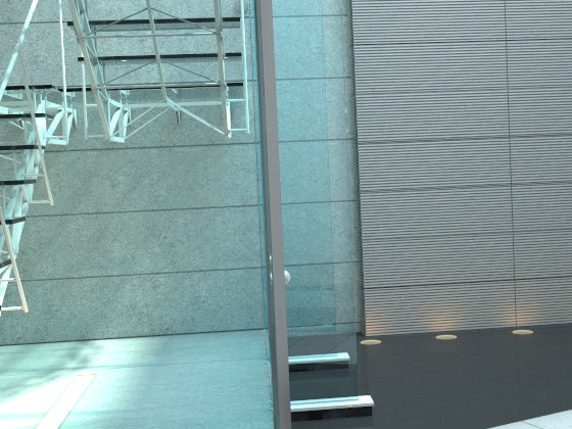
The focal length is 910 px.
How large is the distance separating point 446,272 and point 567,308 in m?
0.84

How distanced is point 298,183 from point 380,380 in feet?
4.12

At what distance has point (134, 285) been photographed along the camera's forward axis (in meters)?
5.88

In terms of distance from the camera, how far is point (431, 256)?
5.79 meters

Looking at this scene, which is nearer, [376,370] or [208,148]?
[376,370]

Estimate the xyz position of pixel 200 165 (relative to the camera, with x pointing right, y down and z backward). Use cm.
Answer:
(-54, -31, -586)

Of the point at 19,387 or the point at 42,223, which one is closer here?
the point at 19,387

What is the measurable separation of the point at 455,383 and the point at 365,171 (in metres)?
1.70

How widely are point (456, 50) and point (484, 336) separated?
1.82 meters

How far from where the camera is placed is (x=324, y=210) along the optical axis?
13.2 feet

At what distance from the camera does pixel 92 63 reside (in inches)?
190

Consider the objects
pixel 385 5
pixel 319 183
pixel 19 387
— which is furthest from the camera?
pixel 385 5

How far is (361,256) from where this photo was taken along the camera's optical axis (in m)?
5.81

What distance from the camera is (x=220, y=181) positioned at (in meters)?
5.87

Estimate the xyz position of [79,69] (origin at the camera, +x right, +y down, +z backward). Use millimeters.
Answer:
(-1299, -912, -5795)

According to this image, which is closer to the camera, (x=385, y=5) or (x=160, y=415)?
(x=160, y=415)

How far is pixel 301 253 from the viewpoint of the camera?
13.2 feet

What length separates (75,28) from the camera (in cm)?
417

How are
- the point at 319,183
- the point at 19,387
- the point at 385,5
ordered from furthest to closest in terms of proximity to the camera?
the point at 385,5
the point at 19,387
the point at 319,183

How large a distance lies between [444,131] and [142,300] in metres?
2.22

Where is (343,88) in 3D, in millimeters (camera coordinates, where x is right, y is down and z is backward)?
(256, -559, -3996)

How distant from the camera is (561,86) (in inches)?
227

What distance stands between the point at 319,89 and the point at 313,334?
1.09 metres
